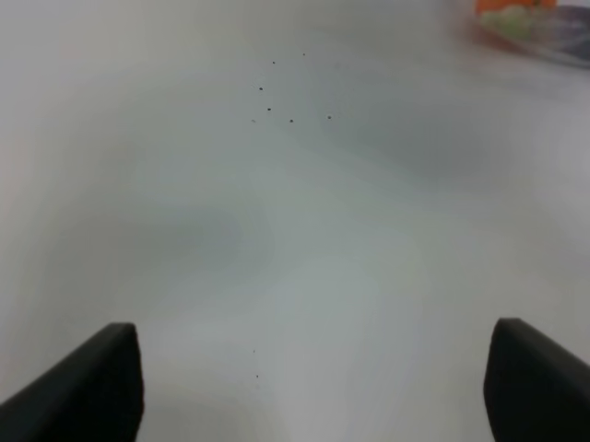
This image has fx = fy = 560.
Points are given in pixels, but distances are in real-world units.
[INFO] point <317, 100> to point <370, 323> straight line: 22cm.
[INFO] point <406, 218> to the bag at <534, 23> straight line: 27cm.
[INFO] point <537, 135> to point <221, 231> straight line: 29cm.
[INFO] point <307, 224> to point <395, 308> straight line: 10cm.
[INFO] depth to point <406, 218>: 44cm.
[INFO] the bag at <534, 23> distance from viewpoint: 56cm.
